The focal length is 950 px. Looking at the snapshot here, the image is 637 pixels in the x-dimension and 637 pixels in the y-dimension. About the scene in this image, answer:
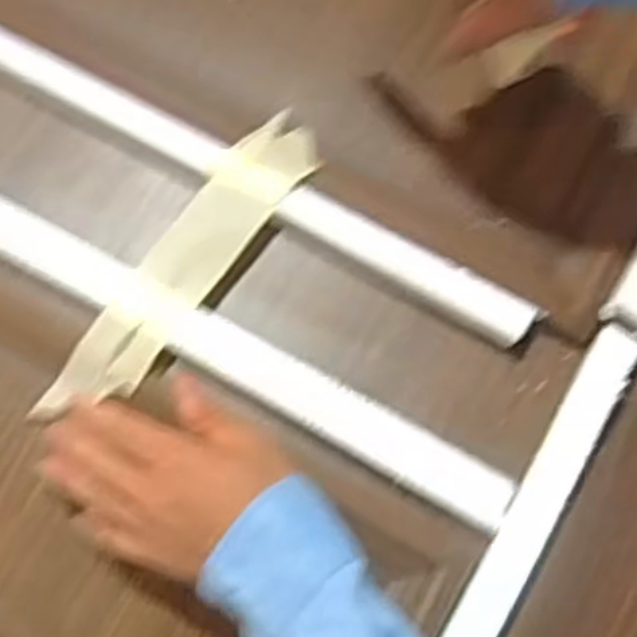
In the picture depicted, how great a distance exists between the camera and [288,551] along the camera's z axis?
46.5 centimetres

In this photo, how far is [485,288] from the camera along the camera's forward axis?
60.2cm

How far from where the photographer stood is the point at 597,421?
580 millimetres

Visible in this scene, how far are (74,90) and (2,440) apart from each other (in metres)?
0.241

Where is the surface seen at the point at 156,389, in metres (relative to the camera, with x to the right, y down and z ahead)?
(-0.100, 0.044, 0.582)

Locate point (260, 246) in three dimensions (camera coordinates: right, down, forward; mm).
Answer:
(-39, -48, 623)

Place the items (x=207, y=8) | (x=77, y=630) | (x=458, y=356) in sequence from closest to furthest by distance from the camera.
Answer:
1. (x=77, y=630)
2. (x=458, y=356)
3. (x=207, y=8)

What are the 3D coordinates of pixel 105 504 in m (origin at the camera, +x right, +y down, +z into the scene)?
(-0.119, 0.104, 0.525)

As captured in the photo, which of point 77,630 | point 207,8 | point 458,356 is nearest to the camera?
point 77,630

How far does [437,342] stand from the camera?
61.0cm

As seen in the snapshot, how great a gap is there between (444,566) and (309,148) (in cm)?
28.5

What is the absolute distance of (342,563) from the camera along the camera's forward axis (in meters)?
0.463

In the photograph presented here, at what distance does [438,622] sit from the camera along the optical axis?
1.808 ft

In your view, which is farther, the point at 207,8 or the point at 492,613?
the point at 207,8

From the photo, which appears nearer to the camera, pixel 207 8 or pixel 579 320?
pixel 579 320

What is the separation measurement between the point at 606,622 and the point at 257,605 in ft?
0.728

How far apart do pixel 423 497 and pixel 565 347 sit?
13.6 centimetres

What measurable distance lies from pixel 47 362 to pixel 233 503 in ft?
0.585

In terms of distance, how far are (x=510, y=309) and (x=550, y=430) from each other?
0.257 ft

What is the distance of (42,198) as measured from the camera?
0.621 m

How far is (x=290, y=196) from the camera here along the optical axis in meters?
0.613

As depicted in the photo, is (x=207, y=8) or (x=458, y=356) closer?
(x=458, y=356)

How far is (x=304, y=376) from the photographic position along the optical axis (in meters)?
0.583
